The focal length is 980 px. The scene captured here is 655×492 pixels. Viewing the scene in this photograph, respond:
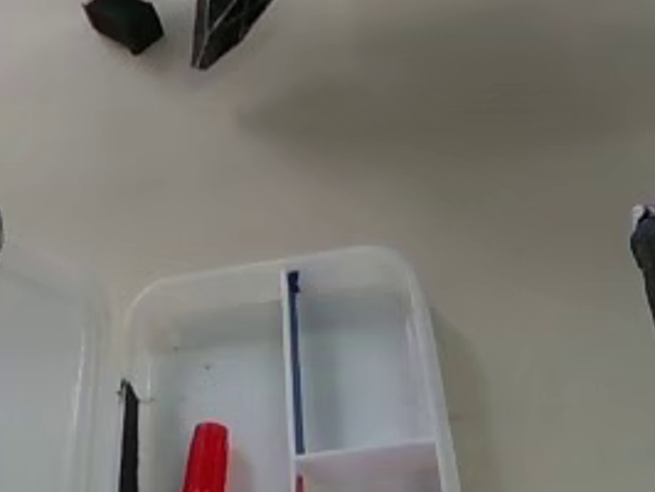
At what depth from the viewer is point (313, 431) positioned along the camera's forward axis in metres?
0.27

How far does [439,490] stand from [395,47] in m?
0.17

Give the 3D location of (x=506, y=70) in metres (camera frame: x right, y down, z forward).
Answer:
(0.059, -0.060, 0.331)

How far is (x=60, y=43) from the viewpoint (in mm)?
390

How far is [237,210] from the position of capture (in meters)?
0.32

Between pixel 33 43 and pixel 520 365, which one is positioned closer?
pixel 520 365

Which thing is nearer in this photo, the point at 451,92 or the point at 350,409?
the point at 350,409

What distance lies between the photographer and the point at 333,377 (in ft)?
0.89

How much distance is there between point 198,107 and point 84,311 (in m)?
0.10

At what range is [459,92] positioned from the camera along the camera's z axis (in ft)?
1.08

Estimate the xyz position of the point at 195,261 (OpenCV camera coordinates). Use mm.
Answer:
(-43, 5, 310)

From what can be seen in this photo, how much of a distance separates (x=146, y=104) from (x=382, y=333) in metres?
0.14

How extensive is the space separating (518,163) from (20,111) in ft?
0.63

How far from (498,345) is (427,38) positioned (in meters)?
0.13

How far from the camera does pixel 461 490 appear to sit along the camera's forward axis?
25.5 cm

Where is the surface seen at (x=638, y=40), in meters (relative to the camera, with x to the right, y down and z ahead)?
(0.102, -0.069, 0.328)

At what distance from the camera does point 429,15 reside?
0.35m

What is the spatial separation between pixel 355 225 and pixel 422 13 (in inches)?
3.77

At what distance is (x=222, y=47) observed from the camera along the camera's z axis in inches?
13.59

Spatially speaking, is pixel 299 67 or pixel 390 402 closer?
pixel 390 402

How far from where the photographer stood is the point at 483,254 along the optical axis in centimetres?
29.1
